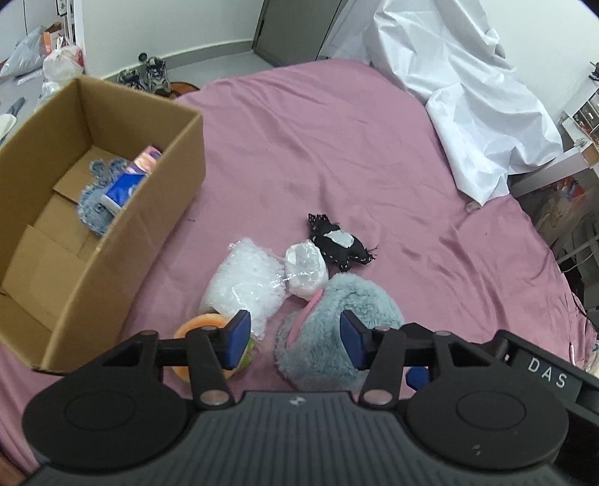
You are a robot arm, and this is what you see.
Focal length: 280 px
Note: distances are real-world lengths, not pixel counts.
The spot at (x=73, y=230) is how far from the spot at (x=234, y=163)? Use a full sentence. Taking depth into account, the spot at (x=234, y=163) and the spot at (x=73, y=230) are 18 cm apart.
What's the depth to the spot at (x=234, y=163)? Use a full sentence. The distance from the camera to the spot at (x=234, y=163) is 28 cm.
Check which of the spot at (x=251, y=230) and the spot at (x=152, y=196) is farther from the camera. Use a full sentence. Of the spot at (x=251, y=230) and the spot at (x=152, y=196), the one with the larger depth is the spot at (x=251, y=230).
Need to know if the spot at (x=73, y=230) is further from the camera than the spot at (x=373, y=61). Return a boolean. false
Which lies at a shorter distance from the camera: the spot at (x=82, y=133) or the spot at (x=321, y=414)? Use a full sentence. Measured from the camera, the closer of the spot at (x=82, y=133) and the spot at (x=321, y=414) is the spot at (x=321, y=414).
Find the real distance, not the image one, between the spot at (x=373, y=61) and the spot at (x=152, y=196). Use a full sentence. In the real scene, the spot at (x=373, y=61) and the spot at (x=152, y=196) are separated by 58 cm, point to point.
